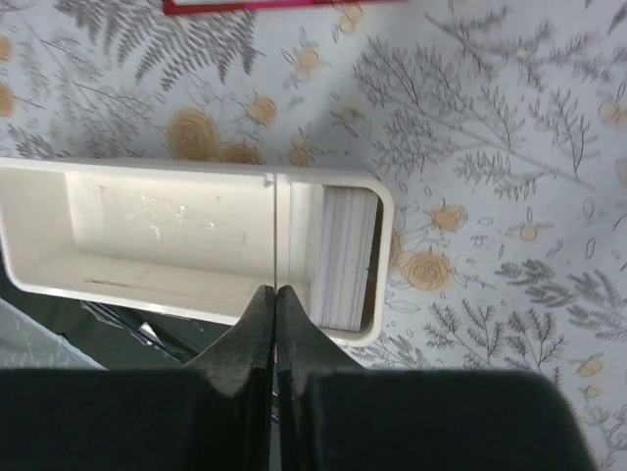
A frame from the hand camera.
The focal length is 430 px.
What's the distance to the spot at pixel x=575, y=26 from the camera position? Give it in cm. 23.4
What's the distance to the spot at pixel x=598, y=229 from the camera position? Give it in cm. 26.2
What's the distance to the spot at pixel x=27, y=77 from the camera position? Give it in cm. 31.3
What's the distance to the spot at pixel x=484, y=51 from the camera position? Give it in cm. 24.6
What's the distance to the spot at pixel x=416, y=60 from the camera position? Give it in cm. 25.4
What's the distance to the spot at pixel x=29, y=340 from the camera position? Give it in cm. 39.5
